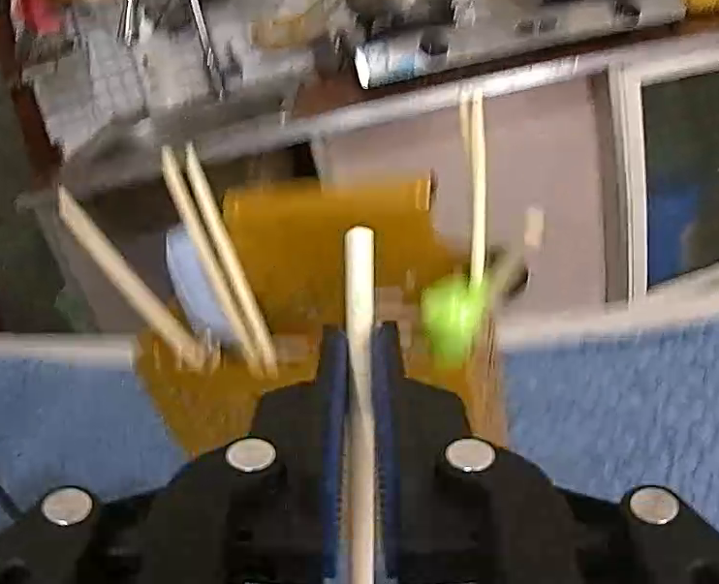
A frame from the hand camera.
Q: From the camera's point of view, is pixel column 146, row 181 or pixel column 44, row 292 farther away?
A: Pixel column 44, row 292.
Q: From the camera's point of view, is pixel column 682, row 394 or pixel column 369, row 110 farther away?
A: Pixel column 369, row 110.
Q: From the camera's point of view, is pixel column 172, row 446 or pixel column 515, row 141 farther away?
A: Pixel column 515, row 141.
